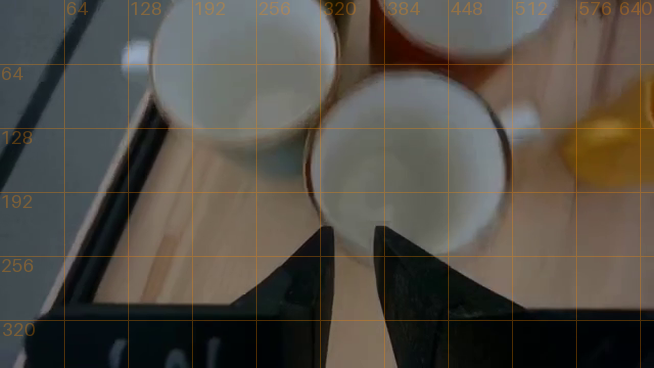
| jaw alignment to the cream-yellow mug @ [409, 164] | 2.6 centimetres to the right, 1.3 centimetres up. |
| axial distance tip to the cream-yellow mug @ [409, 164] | 5.0 centimetres. |
